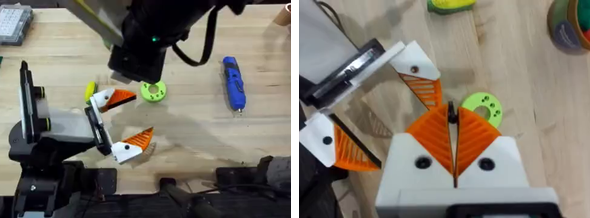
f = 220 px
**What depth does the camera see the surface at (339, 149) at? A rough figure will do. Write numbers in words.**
Two hundred sixty-five millimetres

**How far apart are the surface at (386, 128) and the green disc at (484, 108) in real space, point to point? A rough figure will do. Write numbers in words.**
Two hundred three millimetres

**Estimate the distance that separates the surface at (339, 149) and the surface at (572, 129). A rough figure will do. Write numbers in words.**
Four hundred seventy-five millimetres

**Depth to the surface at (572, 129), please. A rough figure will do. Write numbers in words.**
Four hundred ninety-nine millimetres

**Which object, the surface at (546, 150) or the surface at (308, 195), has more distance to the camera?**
The surface at (546, 150)

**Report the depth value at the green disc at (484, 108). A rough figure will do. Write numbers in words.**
Four hundred sixty-two millimetres

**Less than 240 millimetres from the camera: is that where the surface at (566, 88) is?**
No

